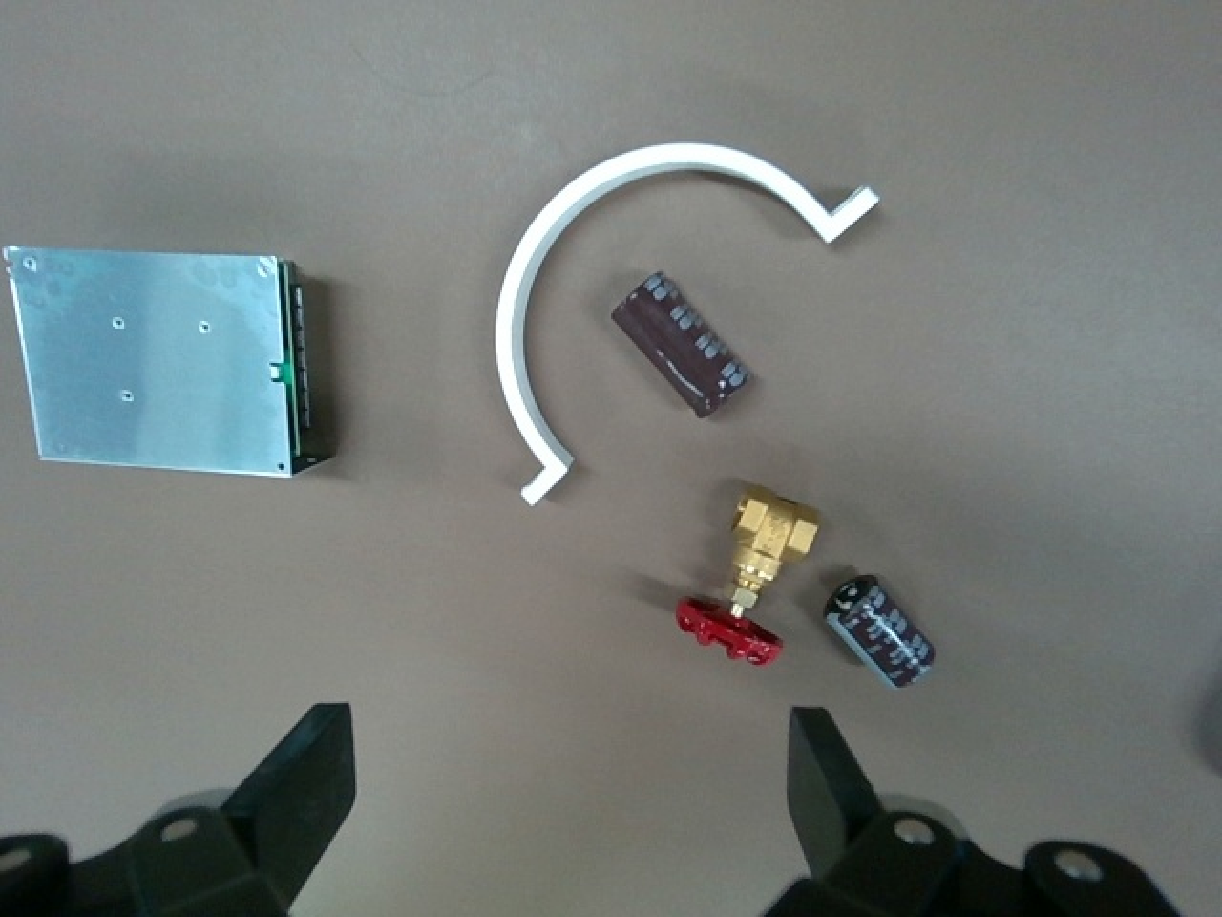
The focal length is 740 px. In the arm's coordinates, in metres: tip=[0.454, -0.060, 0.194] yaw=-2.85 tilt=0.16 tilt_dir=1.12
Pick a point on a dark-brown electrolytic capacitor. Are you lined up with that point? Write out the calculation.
Dark-brown electrolytic capacitor: at (682, 342)
Spot straight below the gripper: (640, 508)
Offset right in the image ≈ 0.022 m
Offset up in the image ≈ 0.080 m
Image right, in the arm's axes = (cos(yaw), sin(yaw)) = (cos(-2.85), sin(-2.85)) = (-0.958, -0.287)
Image up, in the arm's axes = (-sin(yaw), cos(yaw)) = (0.287, -0.958)
Move = offset right * image right + offset up * image up = 0.022 * (-0.958, -0.287) + 0.080 * (0.287, -0.958) = (0.002, -0.083) m
New position = tip + move = (0.454, -0.060) + (0.002, -0.083) = (0.456, -0.143) m
Distance to move = sqrt(0.002^2 + (-0.083)^2) = 0.083 m
Lined up (within 0.02 m)? 0.083 >= 0.02, so no
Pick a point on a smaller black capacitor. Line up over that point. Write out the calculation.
Smaller black capacitor: at (879, 631)
Spot straight below the gripper: (640, 508)
Offset right in the image ≈ 0.110 m
Offset up in the image ≈ -0.051 m
Image right, in the arm's axes = (cos(yaw), sin(yaw)) = (cos(-2.85), sin(-2.85)) = (-0.958, -0.287)
Image up, in the arm's axes = (-sin(yaw), cos(yaw)) = (0.287, -0.958)
Move = offset right * image right + offset up * image up = 0.110 * (-0.958, -0.287) + (-0.051) * (0.287, -0.958) = (-0.120, 0.017) m
New position = tip + move = (0.454, -0.060) + (-0.120, 0.017) = (0.334, -0.043) m
Distance to move = sqrt((-0.120)^2 + 0.017^2) = 0.121 m
Lined up before the move (within 0.02 m)? 0.121 >= 0.02, so no
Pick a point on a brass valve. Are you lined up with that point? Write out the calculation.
Brass valve: at (747, 574)
Spot straight below the gripper: (640, 508)
Offset right in the image ≈ 0.050 m
Offset up in the image ≈ -0.023 m
Image right, in the arm's axes = (cos(yaw), sin(yaw)) = (cos(-2.85), sin(-2.85)) = (-0.958, -0.287)
Image up, in the arm's axes = (-sin(yaw), cos(yaw)) = (0.287, -0.958)
Move = offset right * image right + offset up * image up = 0.050 * (-0.958, -0.287) + (-0.023) * (0.287, -0.958) = (-0.055, 0.008) m
New position = tip + move = (0.454, -0.060) + (-0.055, 0.008) = (0.399, -0.052) m
Distance to move = sqrt((-0.055)^2 + 0.008^2) = 0.056 m
Lined up (within 0.02 m)? 0.056 >= 0.02, so no
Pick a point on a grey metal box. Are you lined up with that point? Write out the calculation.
Grey metal box: at (165, 360)
Spot straight below the gripper: (640, 508)
Offset right in the image ≈ -0.211 m
Offset up in the image ≈ 0.078 m
Image right, in the arm's axes = (cos(yaw), sin(yaw)) = (cos(-2.85), sin(-2.85)) = (-0.958, -0.287)
Image up, in the arm's axes = (-sin(yaw), cos(yaw)) = (0.287, -0.958)
Move = offset right * image right + offset up * image up = -0.211 * (-0.958, -0.287) + 0.078 * (0.287, -0.958) = (0.225, -0.014) m
New position = tip + move = (0.454, -0.060) + (0.225, -0.014) = (0.679, -0.074) m
Distance to move = sqrt(0.225^2 + (-0.014)^2) = 0.225 m
Lined up (within 0.02 m)? 0.225 >= 0.02, so no
